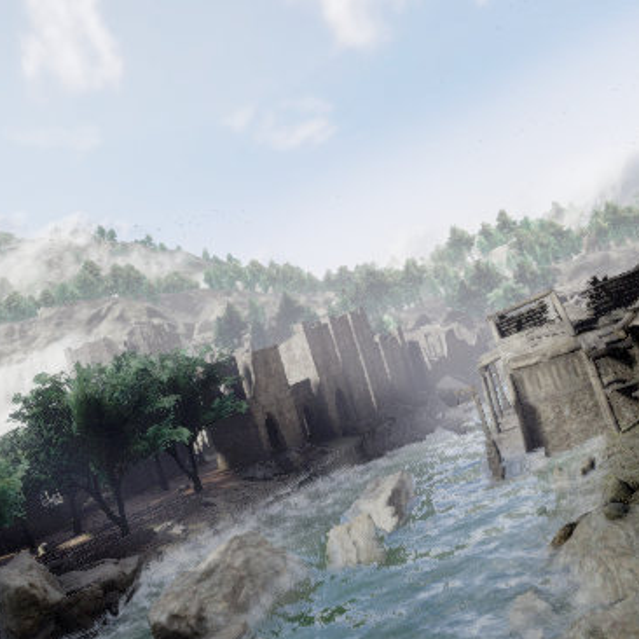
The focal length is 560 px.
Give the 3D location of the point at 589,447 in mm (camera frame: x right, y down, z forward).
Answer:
(16160, 7667, 33040)

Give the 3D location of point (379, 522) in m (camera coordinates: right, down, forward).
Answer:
(3.56, 11.70, 32.61)

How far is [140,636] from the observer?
2679 cm

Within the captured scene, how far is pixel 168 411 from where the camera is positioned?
151 feet

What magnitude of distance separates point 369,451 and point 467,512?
23191 mm

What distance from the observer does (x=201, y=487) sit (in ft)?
152

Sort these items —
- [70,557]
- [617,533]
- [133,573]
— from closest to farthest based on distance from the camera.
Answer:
[617,533] → [133,573] → [70,557]

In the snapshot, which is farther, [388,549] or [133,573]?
[133,573]

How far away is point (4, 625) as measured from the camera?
25.9 meters

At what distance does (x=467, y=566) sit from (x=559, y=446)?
15793mm

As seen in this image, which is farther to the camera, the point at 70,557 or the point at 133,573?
the point at 70,557

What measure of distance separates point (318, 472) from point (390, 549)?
19.6m

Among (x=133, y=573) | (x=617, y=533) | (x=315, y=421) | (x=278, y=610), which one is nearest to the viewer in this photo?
(x=617, y=533)

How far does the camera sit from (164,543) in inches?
1461

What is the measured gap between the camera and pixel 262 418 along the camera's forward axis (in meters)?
51.7

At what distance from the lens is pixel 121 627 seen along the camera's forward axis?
27.7m

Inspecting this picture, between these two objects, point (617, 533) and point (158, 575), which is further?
point (158, 575)

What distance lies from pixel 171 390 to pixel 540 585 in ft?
108

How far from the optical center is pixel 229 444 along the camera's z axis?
2082 inches

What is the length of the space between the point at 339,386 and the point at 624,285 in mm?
32094

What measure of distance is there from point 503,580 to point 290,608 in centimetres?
948

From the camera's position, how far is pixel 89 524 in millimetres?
45647

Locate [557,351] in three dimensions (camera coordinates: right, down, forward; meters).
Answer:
(15.45, 2.10, 35.54)
